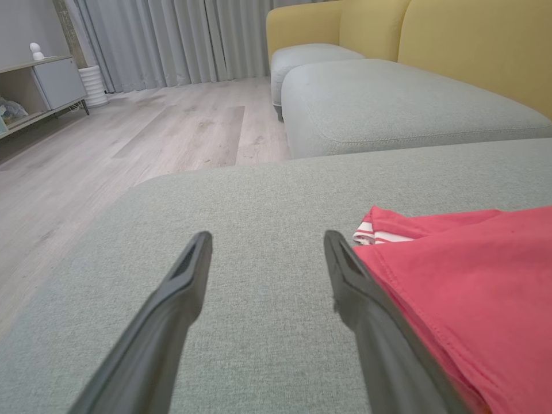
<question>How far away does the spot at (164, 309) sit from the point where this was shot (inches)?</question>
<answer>approx. 2.7 in</answer>
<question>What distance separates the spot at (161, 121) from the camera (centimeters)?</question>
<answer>approx. 211.5 cm</answer>
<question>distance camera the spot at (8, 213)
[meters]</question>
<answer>approx. 1.139 m</answer>
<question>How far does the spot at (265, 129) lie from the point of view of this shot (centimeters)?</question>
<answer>approx. 176.8 cm</answer>
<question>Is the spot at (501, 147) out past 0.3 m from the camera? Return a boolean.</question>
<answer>true</answer>
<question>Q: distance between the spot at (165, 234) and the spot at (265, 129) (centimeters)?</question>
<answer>approx. 154.7 cm</answer>
